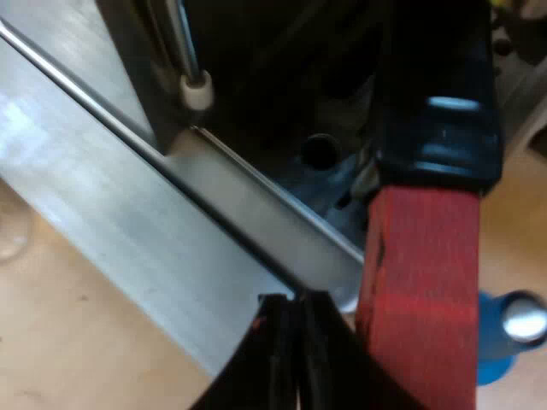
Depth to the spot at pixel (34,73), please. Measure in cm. 26.6
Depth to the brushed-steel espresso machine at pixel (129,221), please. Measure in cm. 24.2
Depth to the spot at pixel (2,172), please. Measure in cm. 24.8
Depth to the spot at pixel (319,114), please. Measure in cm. 25.9
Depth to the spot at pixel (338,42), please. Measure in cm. 27.3
